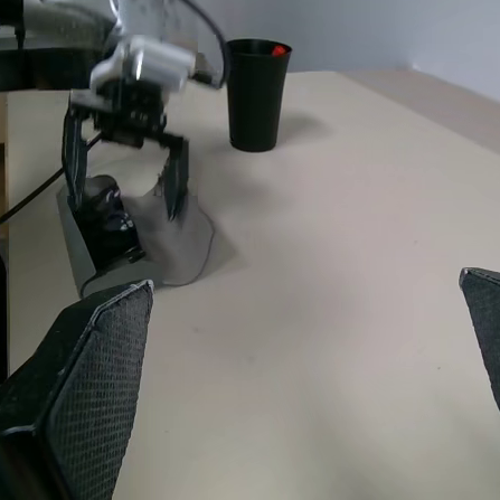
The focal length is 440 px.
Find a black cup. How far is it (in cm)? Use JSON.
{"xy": [248, 132], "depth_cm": 51.4}
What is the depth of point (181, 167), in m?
0.368
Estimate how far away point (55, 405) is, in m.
0.058
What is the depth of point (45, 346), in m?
0.068
